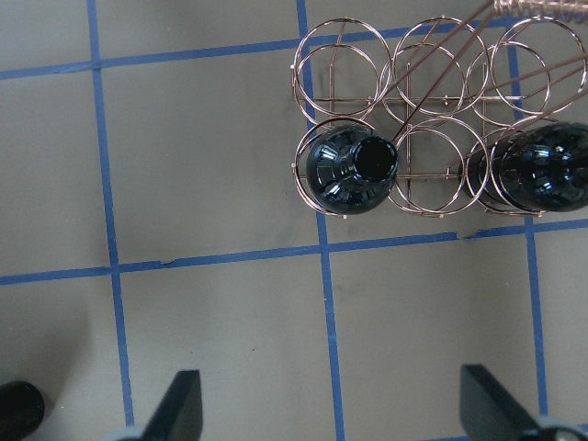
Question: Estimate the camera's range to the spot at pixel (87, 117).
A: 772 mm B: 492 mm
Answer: B

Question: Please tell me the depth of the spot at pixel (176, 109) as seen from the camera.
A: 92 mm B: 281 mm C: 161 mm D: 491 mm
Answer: D

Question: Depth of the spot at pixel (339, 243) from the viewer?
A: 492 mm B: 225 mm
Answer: A

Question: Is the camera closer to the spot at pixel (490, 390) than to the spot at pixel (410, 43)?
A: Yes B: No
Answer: A

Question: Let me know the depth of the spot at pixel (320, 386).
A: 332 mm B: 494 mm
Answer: B

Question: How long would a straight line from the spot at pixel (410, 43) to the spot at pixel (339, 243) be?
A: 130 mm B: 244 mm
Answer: B

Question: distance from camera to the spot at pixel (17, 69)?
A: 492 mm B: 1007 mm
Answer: A

